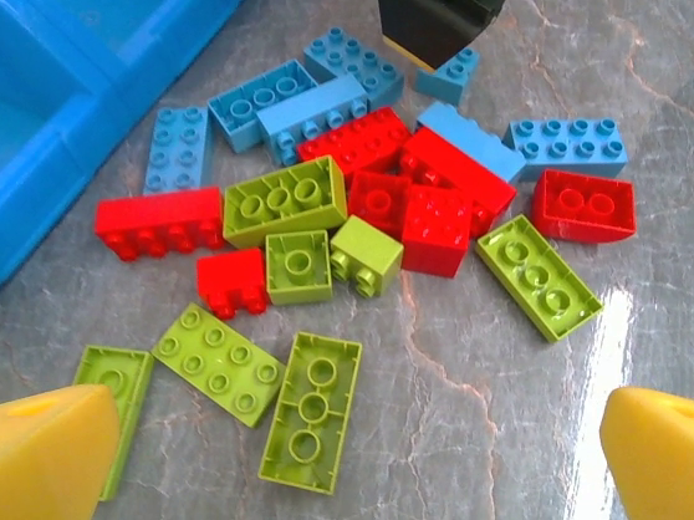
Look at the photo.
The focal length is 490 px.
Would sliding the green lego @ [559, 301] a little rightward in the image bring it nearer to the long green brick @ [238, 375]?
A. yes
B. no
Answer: B. no
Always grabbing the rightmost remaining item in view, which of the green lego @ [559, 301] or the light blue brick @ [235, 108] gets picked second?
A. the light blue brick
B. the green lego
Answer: A. the light blue brick
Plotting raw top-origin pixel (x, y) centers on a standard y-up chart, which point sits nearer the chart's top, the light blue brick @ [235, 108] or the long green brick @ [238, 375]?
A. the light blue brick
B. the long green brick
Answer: B. the long green brick
